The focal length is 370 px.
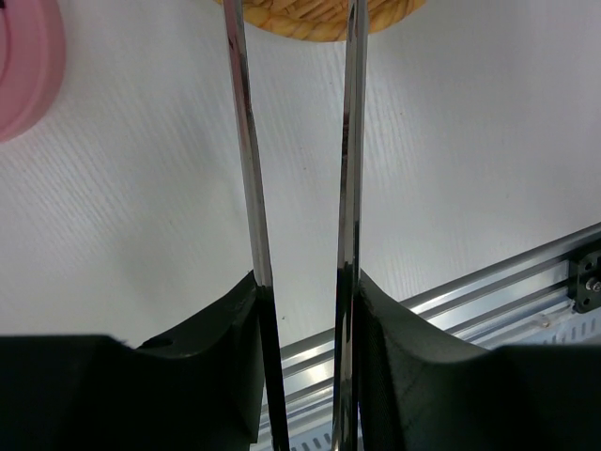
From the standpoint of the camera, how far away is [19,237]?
0.21 m

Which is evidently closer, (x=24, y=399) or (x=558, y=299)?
(x=24, y=399)

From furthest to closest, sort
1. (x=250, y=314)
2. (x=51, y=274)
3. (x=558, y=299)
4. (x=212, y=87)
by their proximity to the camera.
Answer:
(x=558, y=299) > (x=51, y=274) > (x=212, y=87) > (x=250, y=314)

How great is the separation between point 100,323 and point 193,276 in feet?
0.23

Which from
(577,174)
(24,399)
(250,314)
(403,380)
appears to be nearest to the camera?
(24,399)

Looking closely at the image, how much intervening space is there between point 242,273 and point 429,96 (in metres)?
0.17

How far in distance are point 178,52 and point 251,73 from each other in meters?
0.04

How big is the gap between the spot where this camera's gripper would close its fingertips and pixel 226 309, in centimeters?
5.6

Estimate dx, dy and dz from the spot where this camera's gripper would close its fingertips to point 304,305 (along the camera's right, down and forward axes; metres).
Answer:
(-0.001, 0.041, 0.128)

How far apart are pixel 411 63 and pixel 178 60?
0.440 ft

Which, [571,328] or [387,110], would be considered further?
[571,328]

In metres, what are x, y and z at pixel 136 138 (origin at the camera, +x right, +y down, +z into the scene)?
(-0.094, -0.049, 0.204)

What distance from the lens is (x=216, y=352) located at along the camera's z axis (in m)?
0.07

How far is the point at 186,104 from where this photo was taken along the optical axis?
0.20 meters

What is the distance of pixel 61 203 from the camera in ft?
0.69

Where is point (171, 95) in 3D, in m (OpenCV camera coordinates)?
(-0.073, -0.071, 0.198)

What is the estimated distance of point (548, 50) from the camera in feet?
0.77

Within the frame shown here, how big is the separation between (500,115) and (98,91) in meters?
0.25

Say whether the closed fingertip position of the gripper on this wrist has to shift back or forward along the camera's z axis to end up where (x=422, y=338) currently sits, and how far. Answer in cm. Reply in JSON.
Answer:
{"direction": "back", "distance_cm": 7.2}

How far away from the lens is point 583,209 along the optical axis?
0.30 m

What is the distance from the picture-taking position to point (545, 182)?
0.28m

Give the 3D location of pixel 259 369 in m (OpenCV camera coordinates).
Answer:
(-0.014, 0.045, 0.114)

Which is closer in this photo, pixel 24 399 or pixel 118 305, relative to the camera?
pixel 24 399

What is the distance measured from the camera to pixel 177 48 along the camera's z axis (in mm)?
190

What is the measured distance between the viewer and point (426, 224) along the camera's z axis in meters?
0.27

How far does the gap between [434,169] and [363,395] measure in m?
0.19

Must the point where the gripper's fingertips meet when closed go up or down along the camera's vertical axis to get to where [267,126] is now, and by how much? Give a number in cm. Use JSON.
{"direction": "up", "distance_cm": 7.8}
